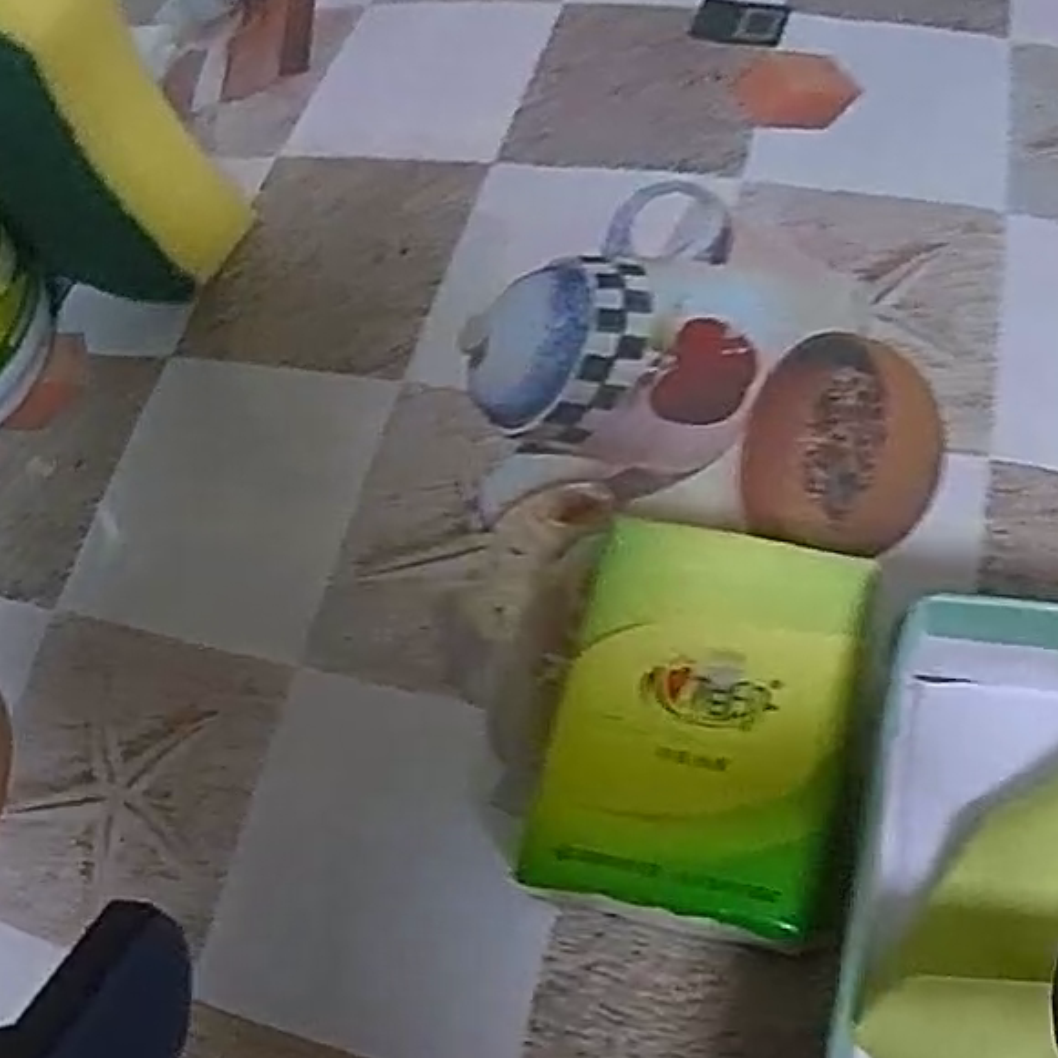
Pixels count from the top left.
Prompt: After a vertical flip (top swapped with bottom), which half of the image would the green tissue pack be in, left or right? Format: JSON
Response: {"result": "right"}

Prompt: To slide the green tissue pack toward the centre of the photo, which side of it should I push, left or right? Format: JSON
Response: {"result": "right"}

